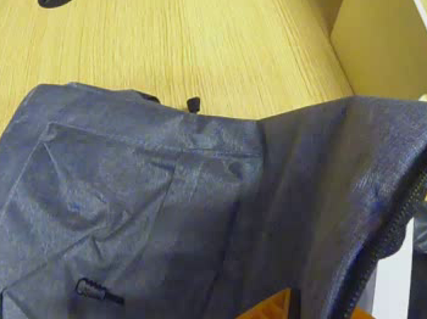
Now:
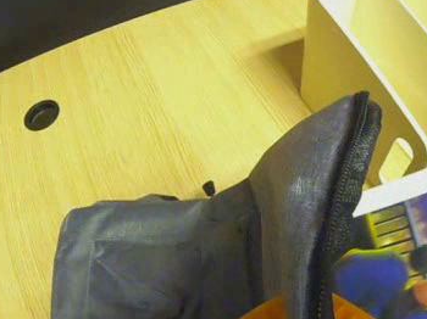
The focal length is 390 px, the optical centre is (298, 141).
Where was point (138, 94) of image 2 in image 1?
out of view
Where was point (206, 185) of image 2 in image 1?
[196, 98]
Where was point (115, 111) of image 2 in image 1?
[130, 7]
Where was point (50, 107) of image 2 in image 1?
out of view
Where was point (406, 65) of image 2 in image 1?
out of view
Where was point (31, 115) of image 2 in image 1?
out of view
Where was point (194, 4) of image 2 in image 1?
out of view
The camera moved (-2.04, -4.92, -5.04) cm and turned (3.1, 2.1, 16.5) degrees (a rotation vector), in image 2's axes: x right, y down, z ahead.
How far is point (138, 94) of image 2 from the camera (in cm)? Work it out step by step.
Same point in image 1: out of view, so can't triangulate
Depth by eye ≈ 47.4 cm
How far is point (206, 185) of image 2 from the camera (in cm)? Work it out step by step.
Same point in image 1: (196, 98)
Lens distortion: too large to triangulate
Depth by eye ≈ 41.1 cm
